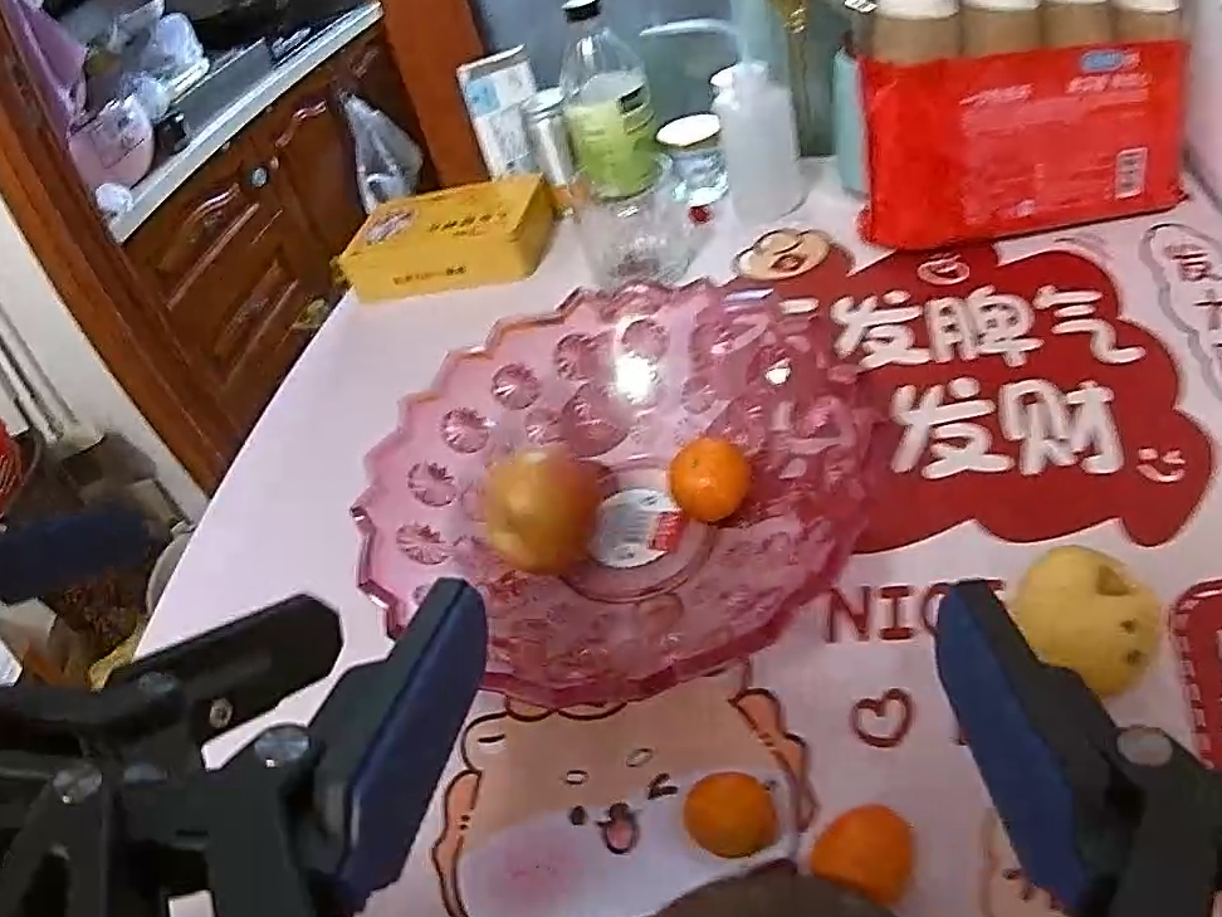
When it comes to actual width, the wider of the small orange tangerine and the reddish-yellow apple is the reddish-yellow apple.
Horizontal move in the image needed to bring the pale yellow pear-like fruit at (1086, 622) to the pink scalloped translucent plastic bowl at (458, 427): left.
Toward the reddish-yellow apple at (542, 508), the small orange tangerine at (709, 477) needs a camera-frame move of 0.086 m left, 0.015 m down and 0.014 m back.
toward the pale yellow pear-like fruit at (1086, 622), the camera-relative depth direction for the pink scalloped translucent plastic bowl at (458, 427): closer
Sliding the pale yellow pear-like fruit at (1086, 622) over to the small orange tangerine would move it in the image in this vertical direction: up.
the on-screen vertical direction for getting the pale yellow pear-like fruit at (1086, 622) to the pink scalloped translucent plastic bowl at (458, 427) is up
